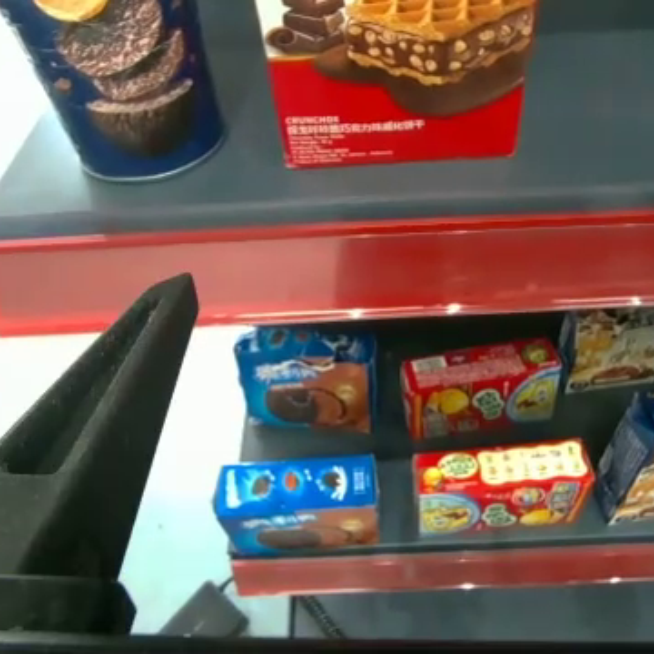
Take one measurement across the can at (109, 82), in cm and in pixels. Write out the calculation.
Actual span ≈ 6.2 cm
Edge pixels: (47, 96), (203, 61)
Span in the image = sqrt((203 - 47)^2 + (96 - 61)^2) = 160 px
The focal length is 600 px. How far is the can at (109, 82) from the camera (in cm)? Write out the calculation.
Depth = focal length * actual span / span in the image = 600 * 6.2 / 160 = 23.2 cm
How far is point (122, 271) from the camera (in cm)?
24.2
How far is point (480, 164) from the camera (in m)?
0.249
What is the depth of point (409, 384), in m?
0.570
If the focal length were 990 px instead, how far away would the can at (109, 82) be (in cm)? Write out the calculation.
Depth = focal length * actual span / span in the image = 990 * 6.2 / 160 = 38.4 cm
